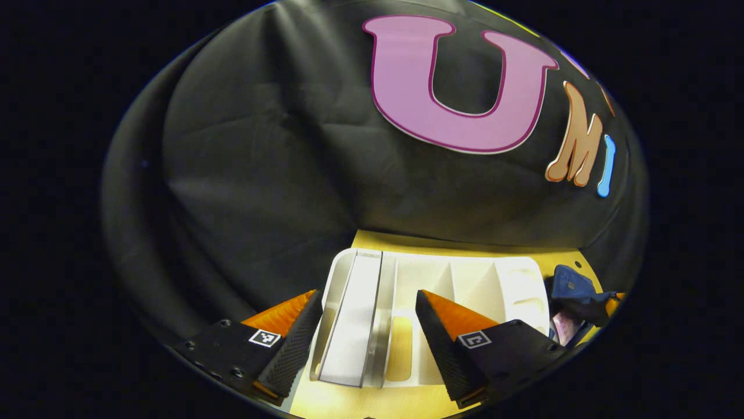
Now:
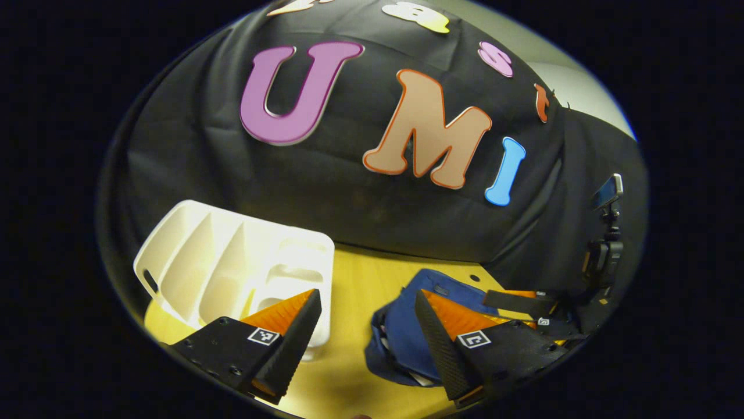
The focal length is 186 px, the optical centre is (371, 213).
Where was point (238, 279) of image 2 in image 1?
hidden
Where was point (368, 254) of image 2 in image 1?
[513, 252]
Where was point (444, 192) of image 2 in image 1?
[578, 192]
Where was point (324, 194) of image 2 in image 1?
[499, 203]
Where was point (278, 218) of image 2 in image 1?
[439, 231]
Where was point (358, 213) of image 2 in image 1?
[521, 218]
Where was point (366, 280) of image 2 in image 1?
hidden
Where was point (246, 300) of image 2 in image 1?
hidden
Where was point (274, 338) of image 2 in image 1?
on the gripper
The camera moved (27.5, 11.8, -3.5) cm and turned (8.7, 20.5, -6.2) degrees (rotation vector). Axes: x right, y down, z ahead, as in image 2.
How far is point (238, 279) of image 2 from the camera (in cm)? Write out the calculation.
In image 1: hidden, so can't triangulate
Estimated depth: about 30.8 cm
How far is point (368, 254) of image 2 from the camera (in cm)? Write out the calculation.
In image 1: (513, 252)
Lens distortion: too large to triangulate
Estimated depth: about 62.6 cm
